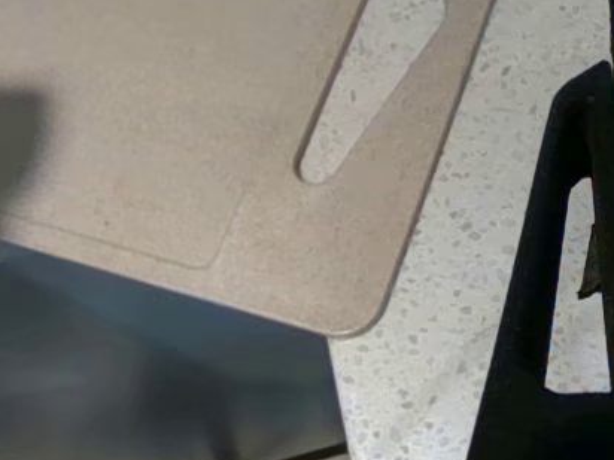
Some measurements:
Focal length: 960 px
(1) distance camera the spot at pixel (0, 20)
Report lengths in cm.
Solution: About 39.8 cm.
(2) Tell me the distance from the viewpoint to the spot at pixel (197, 267). Report lengths in cm.
Solution: About 34.3 cm.
(3) Find the depth of the spot at pixel (400, 55). Report lengths in cm.
Solution: About 35.0 cm.
